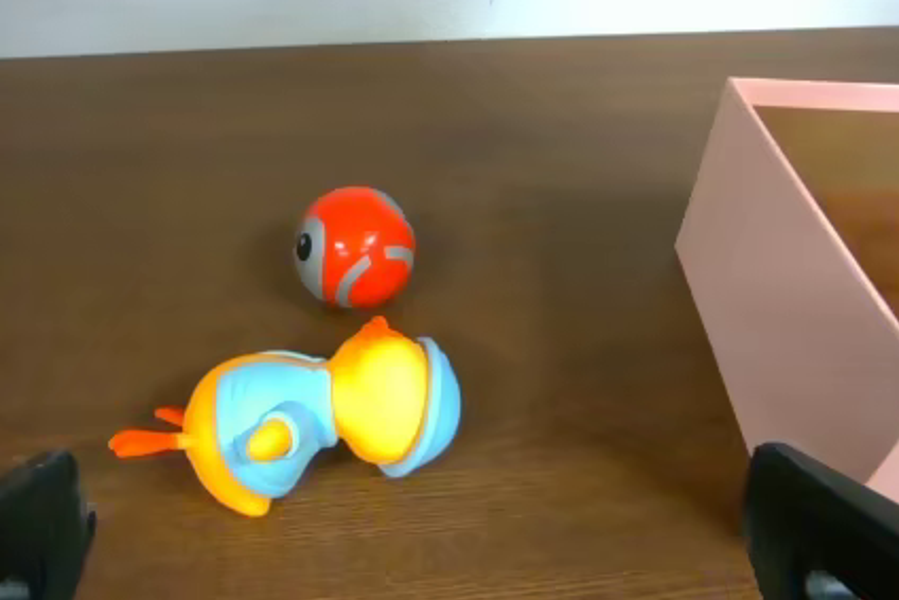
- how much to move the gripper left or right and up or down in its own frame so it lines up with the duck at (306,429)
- 0.039 m left, 0.090 m down.
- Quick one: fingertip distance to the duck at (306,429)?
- 0.150 m.
